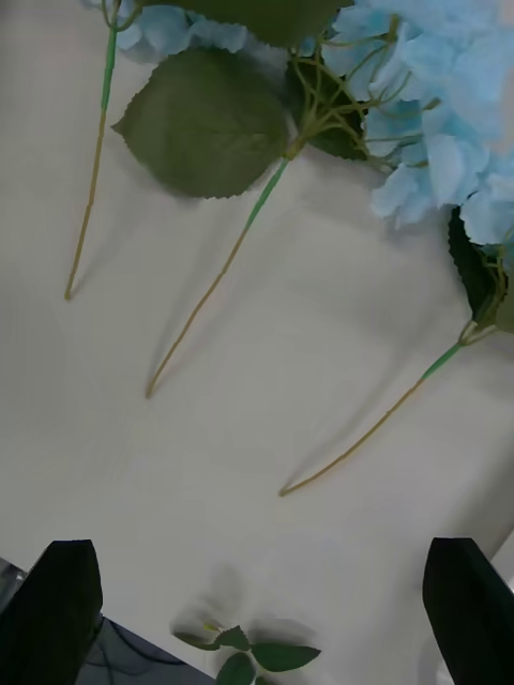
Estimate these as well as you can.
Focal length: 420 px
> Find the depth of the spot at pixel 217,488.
32.9 cm
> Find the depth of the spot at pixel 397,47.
17.5 cm
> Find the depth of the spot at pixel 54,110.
28.8 cm
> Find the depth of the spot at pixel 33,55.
28.2 cm
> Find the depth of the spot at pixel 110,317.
31.3 cm
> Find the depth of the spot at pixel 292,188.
27.4 cm
